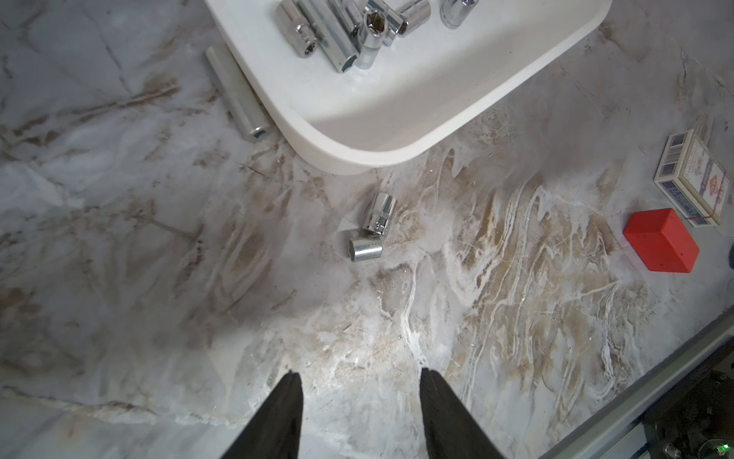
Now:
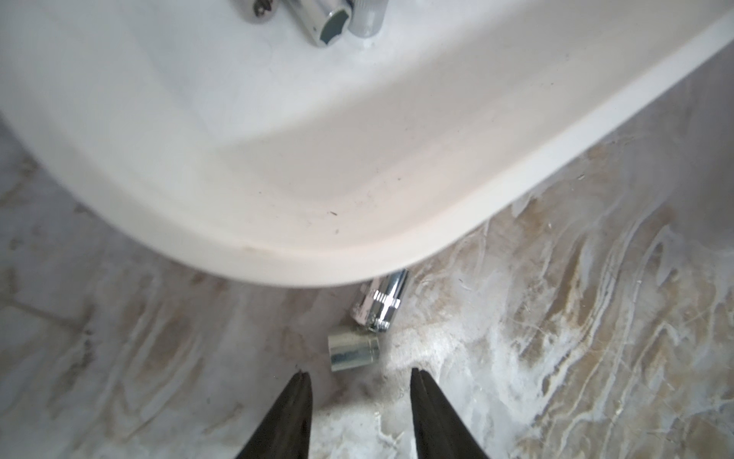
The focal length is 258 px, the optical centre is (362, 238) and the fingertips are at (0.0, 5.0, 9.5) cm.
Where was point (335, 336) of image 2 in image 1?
[356, 240]
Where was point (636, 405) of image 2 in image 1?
[533, 295]
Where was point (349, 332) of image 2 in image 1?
[364, 239]
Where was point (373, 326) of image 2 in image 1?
[380, 231]
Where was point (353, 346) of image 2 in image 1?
[367, 245]
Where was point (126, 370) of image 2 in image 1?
[223, 266]
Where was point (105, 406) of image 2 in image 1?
[210, 290]
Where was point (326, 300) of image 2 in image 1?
[346, 224]
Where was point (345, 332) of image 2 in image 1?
[361, 239]
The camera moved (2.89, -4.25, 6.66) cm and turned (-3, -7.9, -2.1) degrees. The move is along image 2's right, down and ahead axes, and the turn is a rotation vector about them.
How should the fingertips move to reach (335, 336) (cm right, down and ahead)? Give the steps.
Match in image 1: (356, 240)
Lens distortion: small
Without the rotation = (356, 240) rotated by (3, 7.9, 2.1) degrees = (392, 227)
Disparity in y = 227 - 336 = -109 px
Pixels from centre = 227 - 238 = -11 px
Depth = (focal length * move down - pixels from centre * move ahead) / disparity = (258 * (-4.25) - (-11) * 6.66) / (-109) = (-1096.5 - (-73.26)) / (-109) = -1023.24 / (-109) = 9.4 cm
Right of the camera ~ -1.0 cm
Down from the camera ~ 3.4 cm
From the fingertips = (right, down, depth) - fingertips = (-1.0, 3.4, 9.4) - (0.0, 5.0, 9.5) = (-1.0, -1.6, -0.1) cm
Between the fingers? maybe
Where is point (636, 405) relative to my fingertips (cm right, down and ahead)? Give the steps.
Match in image 1: (533, 295)
Lens distortion: small
Without the rotation = (533, 295) rotated by (3, 7.9, 2.1) degrees = (585, 294)
Disparity in y = 294 - 405 = -111 px
Pixels from centre = 294 - 238 = 56 px
Depth = (focal length * move down - pixels from centre * move ahead) / disparity = (258 * (-4.25) - 56 * 6.66) / (-111) = (-1096.5 - 372.96) / (-111) = -1469.46 / (-111) = 13.2 cm
Right of the camera ~ 14.1 cm
Down from the camera ~ 8.0 cm
From the fingertips = (right, down, depth) - fingertips = (14.1, 8.0, 13.2) - (0.0, 5.0, 9.5) = (14.1, 3.0, 3.7) cm
Between the fingers? no
